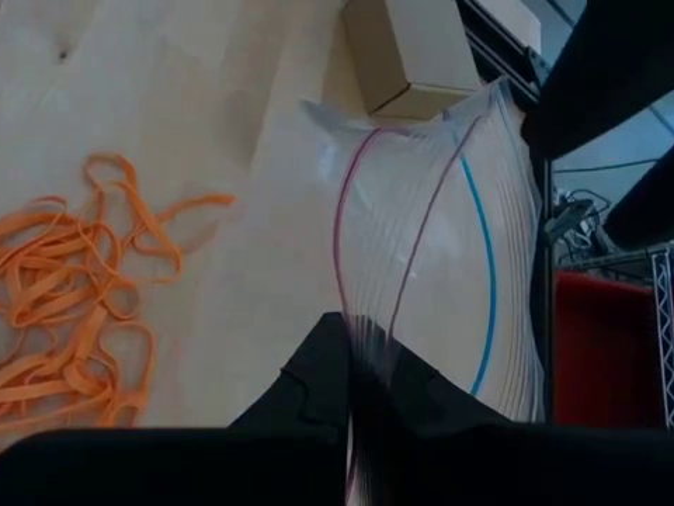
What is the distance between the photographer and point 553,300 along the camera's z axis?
1.651ft

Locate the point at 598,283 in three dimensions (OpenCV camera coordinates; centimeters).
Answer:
(69.6, 8.1, 127.5)

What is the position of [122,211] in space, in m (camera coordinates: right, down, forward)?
(-0.128, -0.025, 0.262)

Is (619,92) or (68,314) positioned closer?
(619,92)

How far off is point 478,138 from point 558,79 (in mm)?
436

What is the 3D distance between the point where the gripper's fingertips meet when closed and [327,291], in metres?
0.236

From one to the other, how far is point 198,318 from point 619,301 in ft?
4.287

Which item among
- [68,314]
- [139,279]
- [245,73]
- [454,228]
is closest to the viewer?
[68,314]

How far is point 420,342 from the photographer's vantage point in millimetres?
395

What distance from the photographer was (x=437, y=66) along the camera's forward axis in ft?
1.336

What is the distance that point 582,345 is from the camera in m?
1.299

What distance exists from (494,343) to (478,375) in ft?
0.139

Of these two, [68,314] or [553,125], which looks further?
[68,314]

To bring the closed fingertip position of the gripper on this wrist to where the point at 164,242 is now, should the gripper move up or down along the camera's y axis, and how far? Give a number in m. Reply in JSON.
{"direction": "up", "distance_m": 0.026}

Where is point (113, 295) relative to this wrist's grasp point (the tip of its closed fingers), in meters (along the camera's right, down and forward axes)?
(-0.128, 0.005, 0.139)

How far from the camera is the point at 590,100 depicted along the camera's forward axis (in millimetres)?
97

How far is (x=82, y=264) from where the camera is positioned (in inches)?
9.39

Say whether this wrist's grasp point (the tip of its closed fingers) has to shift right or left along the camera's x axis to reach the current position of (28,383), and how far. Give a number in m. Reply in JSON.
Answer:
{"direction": "left", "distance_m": 0.149}

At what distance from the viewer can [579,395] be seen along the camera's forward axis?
125.6 centimetres

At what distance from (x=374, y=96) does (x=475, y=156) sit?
0.157m

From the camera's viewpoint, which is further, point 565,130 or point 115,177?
point 115,177

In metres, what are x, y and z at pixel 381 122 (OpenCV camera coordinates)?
(0.040, -0.119, 0.422)

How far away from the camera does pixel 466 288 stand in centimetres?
44.9

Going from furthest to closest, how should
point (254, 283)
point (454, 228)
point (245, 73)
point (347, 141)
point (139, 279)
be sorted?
point (454, 228)
point (347, 141)
point (245, 73)
point (254, 283)
point (139, 279)

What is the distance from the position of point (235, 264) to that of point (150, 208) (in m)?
0.065

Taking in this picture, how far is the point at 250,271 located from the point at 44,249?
4.94 inches

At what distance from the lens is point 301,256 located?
0.336m
